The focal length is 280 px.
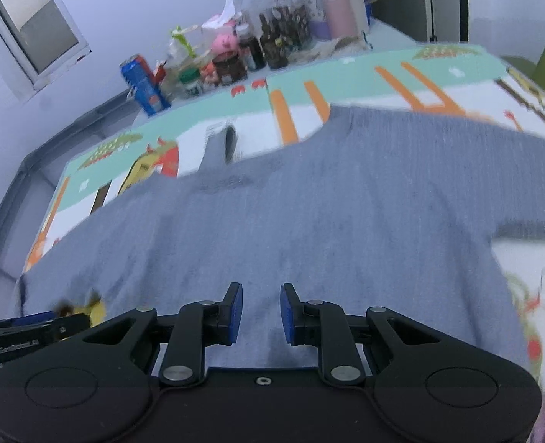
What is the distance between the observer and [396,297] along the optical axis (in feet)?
0.749

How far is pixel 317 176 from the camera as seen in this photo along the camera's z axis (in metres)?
0.328

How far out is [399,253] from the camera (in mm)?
250

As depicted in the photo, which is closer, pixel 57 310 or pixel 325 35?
pixel 57 310

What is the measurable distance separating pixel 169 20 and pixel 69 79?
26.45 inches

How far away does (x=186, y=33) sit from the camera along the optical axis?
62.4cm

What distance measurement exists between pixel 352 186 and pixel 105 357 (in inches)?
11.20

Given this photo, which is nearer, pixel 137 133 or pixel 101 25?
pixel 137 133

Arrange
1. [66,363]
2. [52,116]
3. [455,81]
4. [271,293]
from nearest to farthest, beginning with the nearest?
[66,363] < [271,293] < [455,81] < [52,116]

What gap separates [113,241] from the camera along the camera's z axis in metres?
0.374

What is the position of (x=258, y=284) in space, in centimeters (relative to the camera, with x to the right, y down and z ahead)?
(-1.4, 6.3, 28.0)

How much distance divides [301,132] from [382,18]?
2711 millimetres

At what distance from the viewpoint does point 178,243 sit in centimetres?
32.5

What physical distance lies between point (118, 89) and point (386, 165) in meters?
1.487

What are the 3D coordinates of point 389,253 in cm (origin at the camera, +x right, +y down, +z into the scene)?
(11.0, 3.1, 25.3)

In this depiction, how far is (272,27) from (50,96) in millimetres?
1444

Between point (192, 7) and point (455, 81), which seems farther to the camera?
point (192, 7)

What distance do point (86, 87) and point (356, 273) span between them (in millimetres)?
1639

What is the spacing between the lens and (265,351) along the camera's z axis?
234mm

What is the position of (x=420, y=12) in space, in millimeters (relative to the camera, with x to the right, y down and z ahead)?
(1110, -1516, 1460)

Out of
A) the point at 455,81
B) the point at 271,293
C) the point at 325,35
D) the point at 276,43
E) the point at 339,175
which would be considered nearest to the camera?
the point at 271,293

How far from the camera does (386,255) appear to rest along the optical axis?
0.253m

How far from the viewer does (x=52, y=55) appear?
1.058 m
